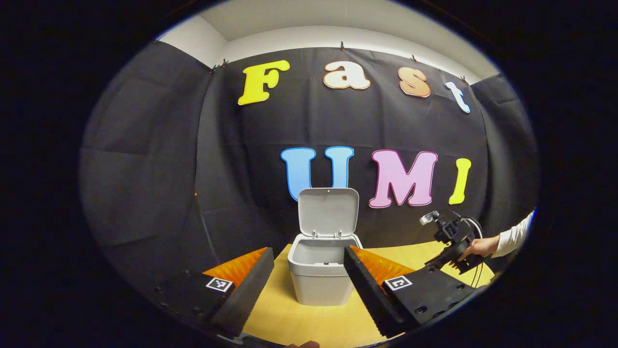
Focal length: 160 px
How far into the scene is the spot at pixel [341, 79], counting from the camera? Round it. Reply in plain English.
Looking through the camera, the spot at pixel [341, 79] is about 59 cm away.
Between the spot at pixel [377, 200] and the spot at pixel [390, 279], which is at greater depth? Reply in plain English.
Of the spot at pixel [377, 200] and the spot at pixel [390, 279], the camera is farther from the spot at pixel [377, 200].
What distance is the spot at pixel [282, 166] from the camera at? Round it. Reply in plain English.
The spot at pixel [282, 166] appears at a camera distance of 71 cm.
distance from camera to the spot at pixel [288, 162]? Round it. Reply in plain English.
The camera depth at the spot at pixel [288, 162] is 70 cm.
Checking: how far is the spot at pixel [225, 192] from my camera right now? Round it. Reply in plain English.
The depth of the spot at pixel [225, 192] is 72 cm.
